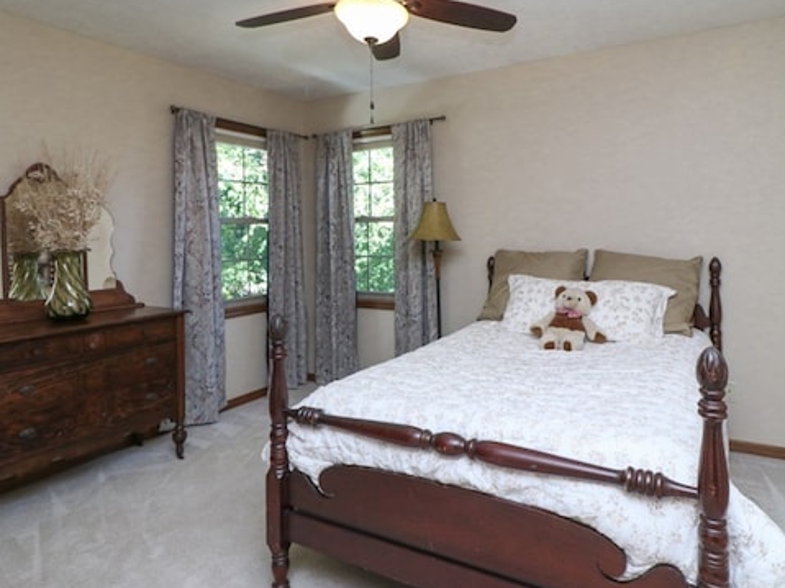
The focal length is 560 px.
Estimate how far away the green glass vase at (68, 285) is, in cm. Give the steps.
Edges: (68, 250), (68, 320)
Actual span ≈ 38.5 cm
Span in the image = 320 - 250 = 70 px
Depth = focal length · actual span / span in the image = 560 · 38.5 / 70 = 308.0 cm
